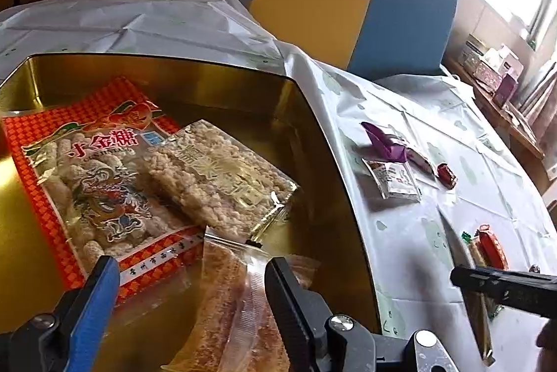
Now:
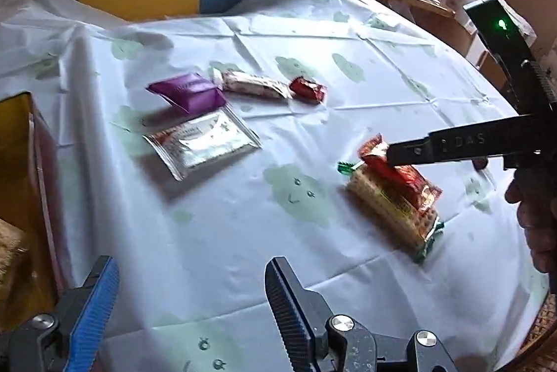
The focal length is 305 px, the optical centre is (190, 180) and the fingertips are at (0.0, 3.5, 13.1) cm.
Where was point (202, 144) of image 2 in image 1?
[396, 181]
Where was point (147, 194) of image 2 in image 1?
[361, 200]
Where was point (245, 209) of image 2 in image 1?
[412, 237]
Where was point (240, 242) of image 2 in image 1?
[409, 257]
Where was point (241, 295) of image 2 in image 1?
[407, 290]
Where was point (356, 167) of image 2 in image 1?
[473, 238]
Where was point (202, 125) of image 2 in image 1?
[396, 169]
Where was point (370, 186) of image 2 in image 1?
[478, 255]
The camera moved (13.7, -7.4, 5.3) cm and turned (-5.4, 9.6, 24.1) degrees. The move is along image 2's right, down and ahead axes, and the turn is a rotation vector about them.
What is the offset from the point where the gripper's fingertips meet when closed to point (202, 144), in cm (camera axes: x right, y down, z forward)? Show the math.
Same point in image 1: (396, 181)
Lens distortion: too large to triangulate
Depth by eye ~ 23.8 cm
Right of the camera = (x - centre x) * depth / focal length = (202 - 190) * 23.8 / 305 = 0.9 cm
Down from the camera = (y - centre y) * depth / focal length = (144 - 180) * 23.8 / 305 = -2.8 cm
From the fingertips = (right, down, depth) - fingertips = (0.9, -2.8, 23.8) - (0.0, 3.5, 13.1) = (0.9, -6.3, 10.7) cm
Would the fingertips close on that exact spot? no
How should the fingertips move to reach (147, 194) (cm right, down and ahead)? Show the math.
Same point in image 1: (361, 200)
Lens distortion: too large to triangulate
Depth by eye ~ 22.0 cm
Right of the camera = (x - centre x) * depth / focal length = (147 - 190) * 22.0 / 305 = -3.1 cm
Down from the camera = (y - centre y) * depth / focal length = (194 - 180) * 22.0 / 305 = 1.0 cm
From the fingertips = (right, down, depth) - fingertips = (-3.1, 1.0, 22.0) - (0.0, 3.5, 13.1) = (-3.1, -2.5, 8.9) cm
Would the fingertips close on that exact spot? no
